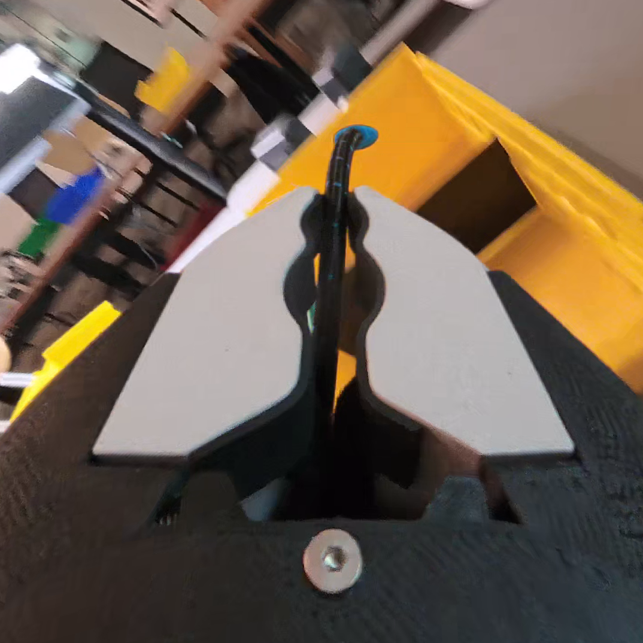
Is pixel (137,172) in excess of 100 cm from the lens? yes
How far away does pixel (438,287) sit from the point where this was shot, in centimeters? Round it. 9 cm
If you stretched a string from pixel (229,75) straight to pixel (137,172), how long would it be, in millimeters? 567 mm
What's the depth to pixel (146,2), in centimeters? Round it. 240 cm
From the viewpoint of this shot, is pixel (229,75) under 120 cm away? no
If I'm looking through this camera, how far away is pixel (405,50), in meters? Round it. 0.36 m
